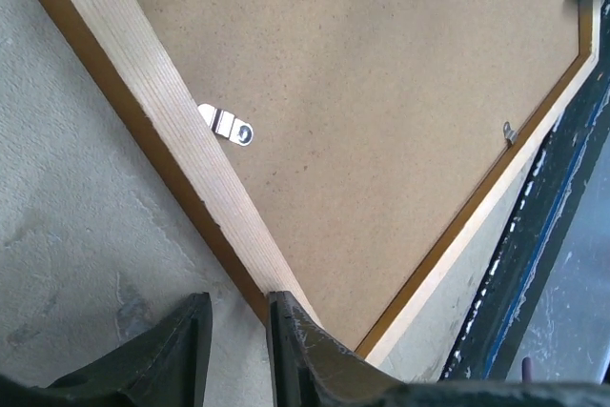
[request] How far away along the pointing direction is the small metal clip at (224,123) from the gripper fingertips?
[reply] 34 mm or so.
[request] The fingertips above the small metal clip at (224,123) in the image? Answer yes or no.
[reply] No.
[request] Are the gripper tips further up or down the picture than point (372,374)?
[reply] In the picture, the gripper tips appear further up.
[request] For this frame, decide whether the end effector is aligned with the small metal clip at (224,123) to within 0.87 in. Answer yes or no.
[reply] no
